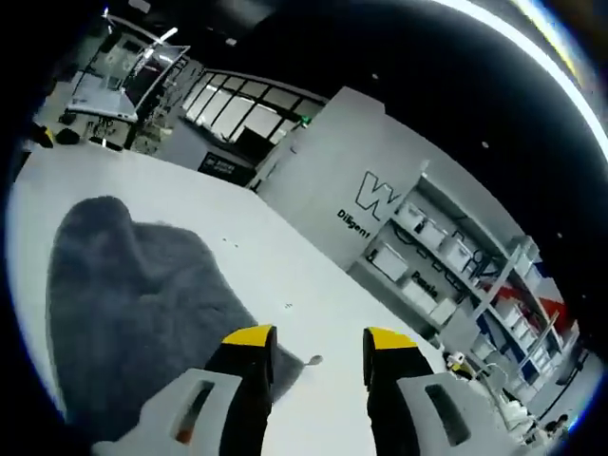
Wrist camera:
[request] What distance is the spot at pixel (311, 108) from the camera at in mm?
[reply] about 2253 mm
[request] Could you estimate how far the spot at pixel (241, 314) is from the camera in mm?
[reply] about 189 mm
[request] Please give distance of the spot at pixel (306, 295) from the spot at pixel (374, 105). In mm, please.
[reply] about 2479 mm
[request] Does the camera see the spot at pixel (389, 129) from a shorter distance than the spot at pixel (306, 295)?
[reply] no
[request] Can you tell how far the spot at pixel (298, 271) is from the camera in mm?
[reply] about 318 mm
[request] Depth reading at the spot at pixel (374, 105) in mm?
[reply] about 1977 mm
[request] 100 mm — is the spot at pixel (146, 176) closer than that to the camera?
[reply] no
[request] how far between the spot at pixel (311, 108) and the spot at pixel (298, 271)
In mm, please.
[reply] about 2583 mm
